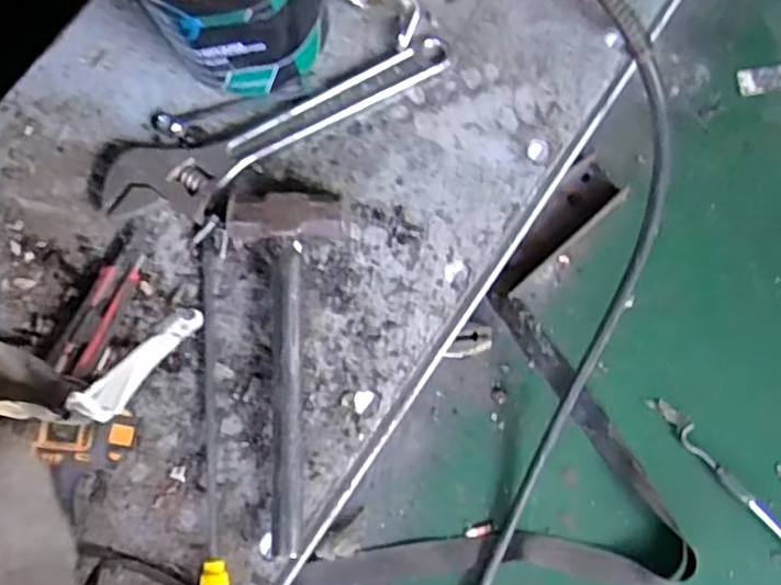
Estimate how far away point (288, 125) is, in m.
0.655
